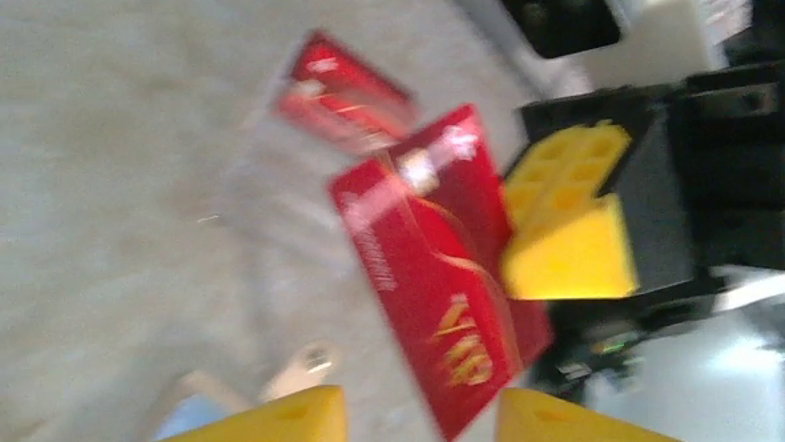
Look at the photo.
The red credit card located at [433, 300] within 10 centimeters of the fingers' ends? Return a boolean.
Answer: true
